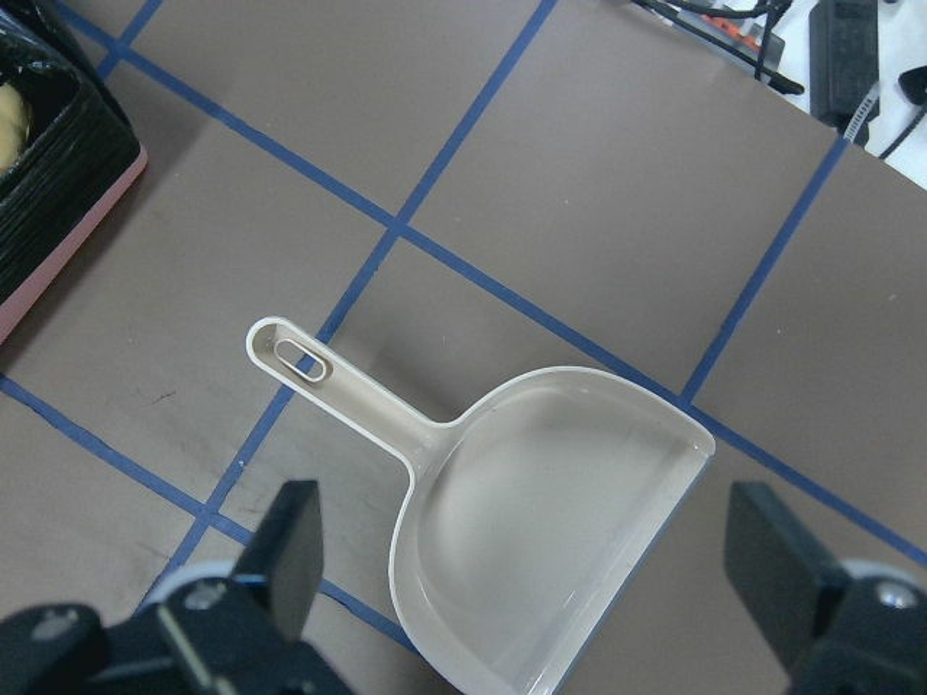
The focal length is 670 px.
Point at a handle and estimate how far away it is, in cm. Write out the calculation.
Position in the image: (278, 346)
Edges: (252, 326), (425, 451)
Size in the image = √((425 − 252)² + (451 − 326)²) = 213 px
Physical size ≈ 14.5 cm
Depth = focal length × physical size / size in the image = 670 × 14.5 / 213 = 45.6 cm
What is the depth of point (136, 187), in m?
0.48
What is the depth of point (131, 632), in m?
0.10
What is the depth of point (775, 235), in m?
0.50
